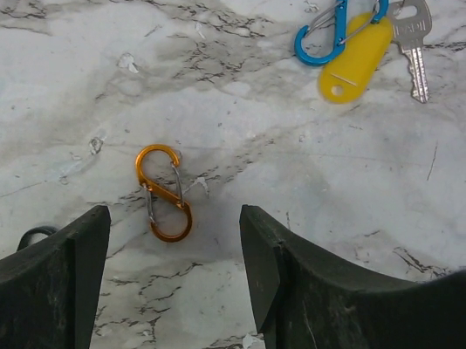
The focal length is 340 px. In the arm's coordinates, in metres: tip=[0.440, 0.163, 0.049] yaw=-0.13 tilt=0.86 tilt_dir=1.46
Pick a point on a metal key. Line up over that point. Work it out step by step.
Metal key: at (410, 29)
Going straight down, the gripper lands at: (177, 203)
Error right in the picture ≈ 0.119 m
Error up in the picture ≈ 0.089 m
Picture right, in the arm's axes = (cos(yaw), sin(yaw)) = (cos(-0.13), sin(-0.13)) = (0.992, -0.130)
Picture up, in the arm's axes = (-sin(yaw), cos(yaw)) = (0.130, 0.992)
Move = error right · picture right + error up · picture up = 0.119 · (0.992, -0.130) + 0.089 · (0.130, 0.992) = (0.130, 0.073) m
Target = tip + move = (0.440, 0.163) + (0.130, 0.073) = (0.570, 0.236) m
Distance to move = √(0.130² + 0.073²) = 0.149 m
Lined up already (within 0.02 m)? 0.149 ≥ 0.02, so no
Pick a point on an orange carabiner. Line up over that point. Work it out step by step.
Orange carabiner: at (150, 186)
Going straight down, the gripper lands at: (177, 203)
Error right in the picture ≈ -0.014 m
Error up in the picture ≈ 0.009 m
Picture right, in the arm's axes = (cos(yaw), sin(yaw)) = (cos(-0.13), sin(-0.13)) = (0.992, -0.130)
Picture up, in the arm's axes = (-sin(yaw), cos(yaw)) = (0.130, 0.992)
Move = error right · picture right + error up · picture up = -0.014 · (0.992, -0.130) + 0.009 · (0.130, 0.992) = (-0.013, 0.011) m
Target = tip + move = (0.440, 0.163) + (-0.013, 0.011) = (0.427, 0.174) m
Distance to move = √((-0.013)² + 0.011²) = 0.017 m
Lined up already (within 0.02 m)? 0.017 < 0.02, so yes
